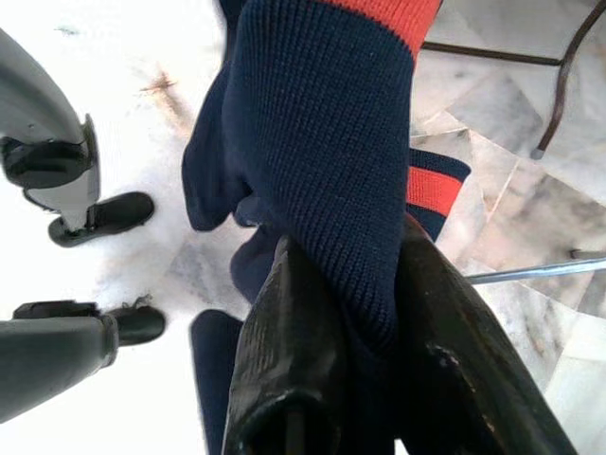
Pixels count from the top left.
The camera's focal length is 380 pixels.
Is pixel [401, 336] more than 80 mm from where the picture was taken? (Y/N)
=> N
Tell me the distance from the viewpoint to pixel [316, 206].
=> Around 6.4 cm
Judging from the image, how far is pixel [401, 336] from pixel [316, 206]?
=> Around 2.5 cm
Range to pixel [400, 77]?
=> Around 6.8 cm
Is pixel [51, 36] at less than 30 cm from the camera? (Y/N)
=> N
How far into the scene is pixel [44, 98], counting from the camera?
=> Around 34.1 cm
